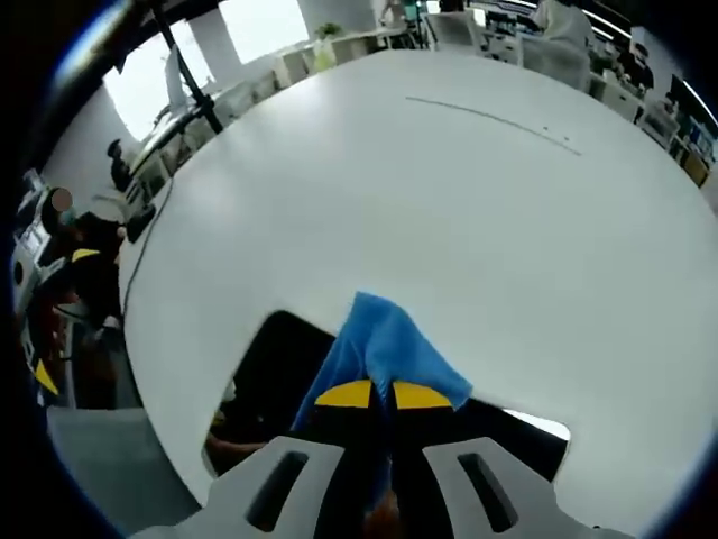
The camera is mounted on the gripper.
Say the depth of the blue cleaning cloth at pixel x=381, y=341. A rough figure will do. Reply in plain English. It's 12 centimeters away.
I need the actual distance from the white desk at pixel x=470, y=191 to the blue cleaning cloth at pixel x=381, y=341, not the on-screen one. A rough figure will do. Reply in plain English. That's roughly 16 centimeters.
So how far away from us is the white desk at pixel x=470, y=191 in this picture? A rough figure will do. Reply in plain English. Maybe 19 centimeters.
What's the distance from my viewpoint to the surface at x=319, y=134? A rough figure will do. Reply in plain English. It's about 30 centimeters away.
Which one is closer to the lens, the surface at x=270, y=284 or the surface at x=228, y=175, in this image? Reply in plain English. The surface at x=270, y=284 is nearer.
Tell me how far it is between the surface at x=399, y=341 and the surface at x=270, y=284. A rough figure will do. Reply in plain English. ~12 centimeters
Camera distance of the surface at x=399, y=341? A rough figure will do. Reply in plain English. Depth: 12 centimeters.
